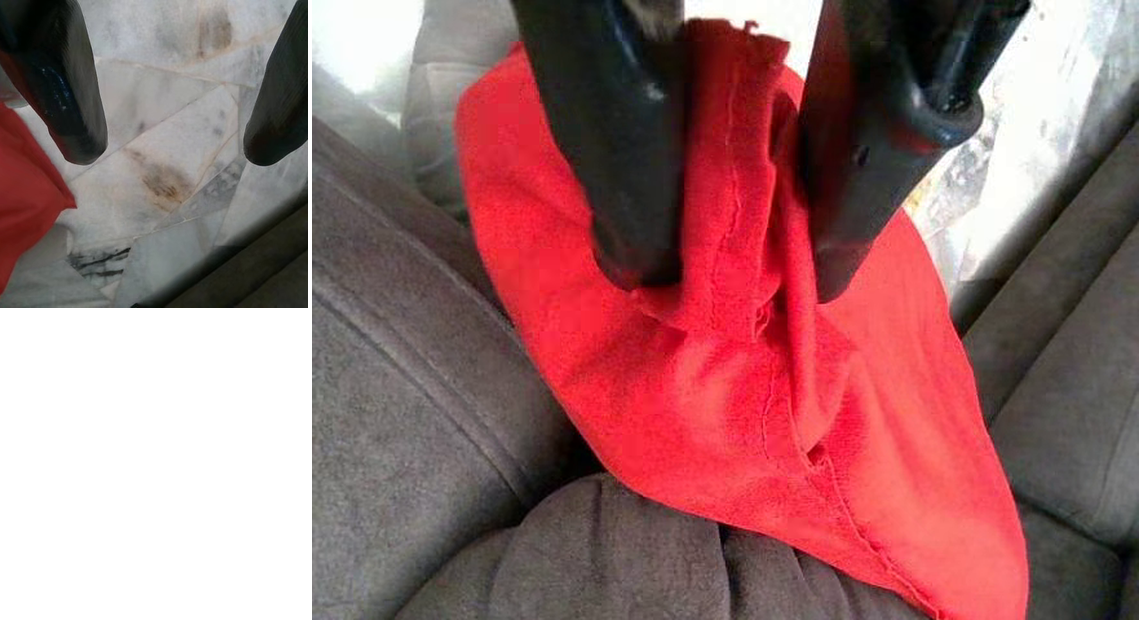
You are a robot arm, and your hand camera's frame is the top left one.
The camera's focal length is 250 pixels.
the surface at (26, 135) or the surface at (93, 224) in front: surface at (26, 135)
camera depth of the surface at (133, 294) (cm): 82.0
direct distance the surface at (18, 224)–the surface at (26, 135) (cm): 19.6
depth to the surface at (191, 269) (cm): 86.3
